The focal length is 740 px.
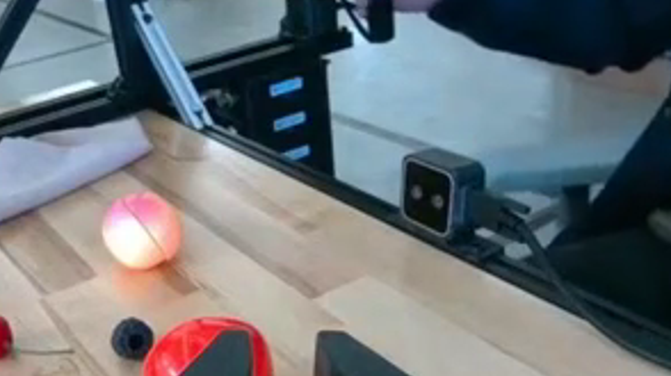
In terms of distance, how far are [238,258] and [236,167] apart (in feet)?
0.487

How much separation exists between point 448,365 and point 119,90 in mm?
524

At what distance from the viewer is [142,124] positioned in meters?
0.721

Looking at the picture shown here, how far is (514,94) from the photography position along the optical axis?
2.778 m

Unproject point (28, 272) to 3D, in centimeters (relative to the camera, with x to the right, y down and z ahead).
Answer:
(-20.4, 5.5, 46.5)

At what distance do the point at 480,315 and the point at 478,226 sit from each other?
8.8 centimetres

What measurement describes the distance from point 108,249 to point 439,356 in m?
0.239

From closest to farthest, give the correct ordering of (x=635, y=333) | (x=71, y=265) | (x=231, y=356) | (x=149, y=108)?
1. (x=231, y=356)
2. (x=635, y=333)
3. (x=71, y=265)
4. (x=149, y=108)

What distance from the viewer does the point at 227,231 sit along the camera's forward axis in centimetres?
50.1

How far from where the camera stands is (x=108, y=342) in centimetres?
39.0

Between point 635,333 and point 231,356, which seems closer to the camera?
point 231,356

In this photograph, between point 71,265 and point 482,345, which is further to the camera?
point 71,265

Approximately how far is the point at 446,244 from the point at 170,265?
173mm

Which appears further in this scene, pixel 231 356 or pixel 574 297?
pixel 574 297

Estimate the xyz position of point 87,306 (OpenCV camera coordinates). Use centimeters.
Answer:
(-14.8, 7.1, 42.4)

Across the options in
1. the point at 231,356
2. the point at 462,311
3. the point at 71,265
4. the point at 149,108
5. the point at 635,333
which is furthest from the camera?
the point at 149,108

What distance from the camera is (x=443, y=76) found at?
304.3 centimetres

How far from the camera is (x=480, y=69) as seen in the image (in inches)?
121.84

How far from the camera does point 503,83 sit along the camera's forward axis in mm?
2894

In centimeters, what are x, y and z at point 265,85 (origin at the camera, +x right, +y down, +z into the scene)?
(-8.6, -12.2, 89.2)

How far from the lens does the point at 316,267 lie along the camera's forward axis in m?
0.450

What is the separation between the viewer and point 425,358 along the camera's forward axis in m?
0.367

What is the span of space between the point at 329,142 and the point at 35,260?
0.549 metres
